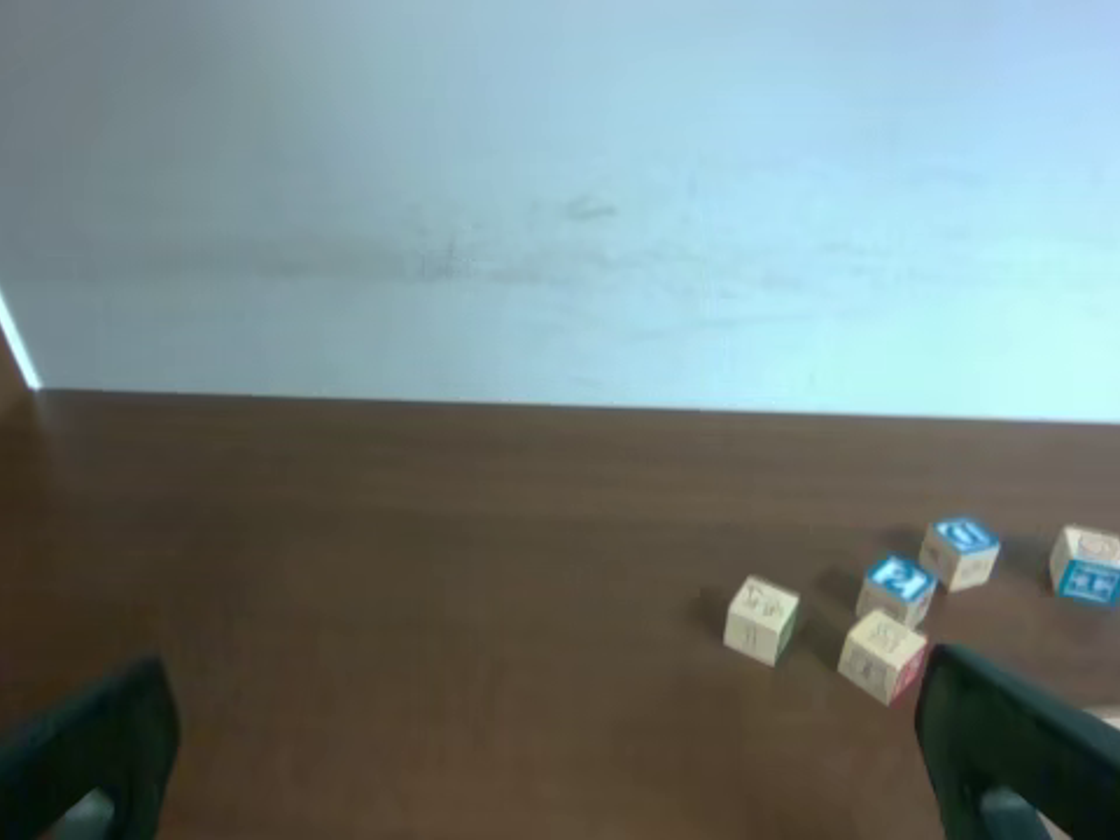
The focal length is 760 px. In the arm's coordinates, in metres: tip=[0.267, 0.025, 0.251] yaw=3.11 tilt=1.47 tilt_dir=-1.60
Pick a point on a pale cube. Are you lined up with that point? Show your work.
Pale cube: at (766, 605)
Going straight down, the gripper lands: below the picture
Gap right in the picture ~ 0.117 m
Gap up in the picture ~ 0.243 m
Picture right, in the arm's axes = (cos(yaw), sin(yaw)) = (cos(3.11), sin(3.11)) = (-1.000, 0.032)
Picture up, in the arm's axes = (-sin(yaw), cos(yaw)) = (-0.032, -1.000)
Move = gap right * picture right + gap up * picture up = 0.117 * (-1.000, 0.032) + 0.243 * (-0.032, -1.000) = (-0.125, -0.239) m
Goal = tip + move = (0.267, 0.025) + (-0.125, -0.239) = (0.142, -0.214) m
Distance to move = sqrt((-0.125)**2 + (-0.239)**2) = 0.270 m
Lined up (within 0.02 m)? 0.270 >= 0.02, so no
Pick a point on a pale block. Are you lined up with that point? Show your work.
Pale block: at (962, 547)
Going straight down, the gripper lands: below the picture
Gap right in the picture ~ 0.246 m
Gap up in the picture ~ 0.286 m
Picture right, in the arm's axes = (cos(yaw), sin(yaw)) = (cos(3.11), sin(3.11)) = (-1.000, 0.032)
Picture up, in the arm's axes = (-sin(yaw), cos(yaw)) = (-0.032, -1.000)
Move = gap right * picture right + gap up * picture up = 0.246 * (-1.000, 0.032) + 0.286 * (-0.032, -1.000) = (-0.255, -0.278) m
Goal = tip + move = (0.267, 0.025) + (-0.255, -0.278) = (0.012, -0.253) m
Distance to move = sqrt((-0.255)**2 + (-0.278)**2) = 0.377 m
Lined up (within 0.02 m)? 0.377 >= 0.02, so no
